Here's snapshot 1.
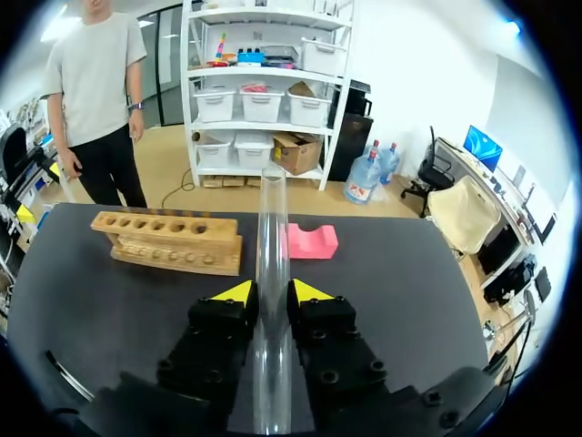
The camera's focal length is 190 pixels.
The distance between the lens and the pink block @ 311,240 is 30.3 cm.
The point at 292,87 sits 131.1 cm from the camera.
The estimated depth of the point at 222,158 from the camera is 147.7 cm.
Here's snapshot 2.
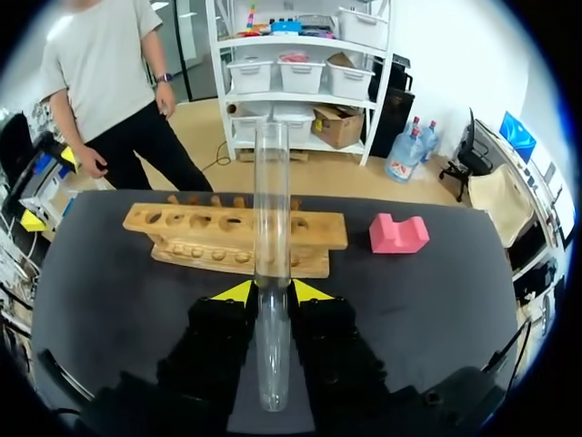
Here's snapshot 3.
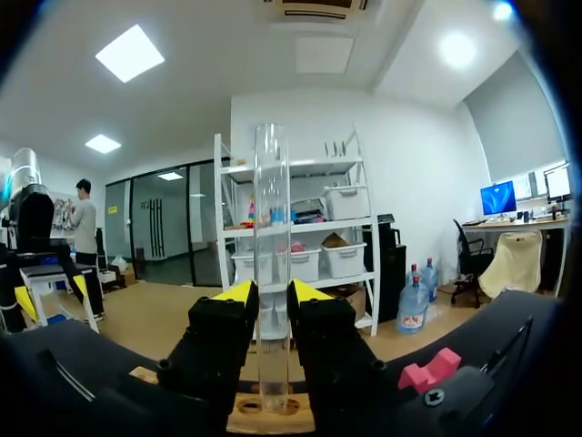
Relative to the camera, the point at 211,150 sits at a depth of 328.1 cm.
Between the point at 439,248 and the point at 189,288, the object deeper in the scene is the point at 189,288.
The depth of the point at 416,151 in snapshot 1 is 187.9 cm.
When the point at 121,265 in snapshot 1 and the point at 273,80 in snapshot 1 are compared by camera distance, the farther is the point at 273,80 in snapshot 1.
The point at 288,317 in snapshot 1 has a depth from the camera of 9.8 cm.
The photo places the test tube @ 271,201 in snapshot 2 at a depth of 10.9 cm.
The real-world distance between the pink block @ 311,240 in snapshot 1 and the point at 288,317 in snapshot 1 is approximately 21.0 cm.
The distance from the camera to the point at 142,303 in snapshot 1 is 20.6 cm.
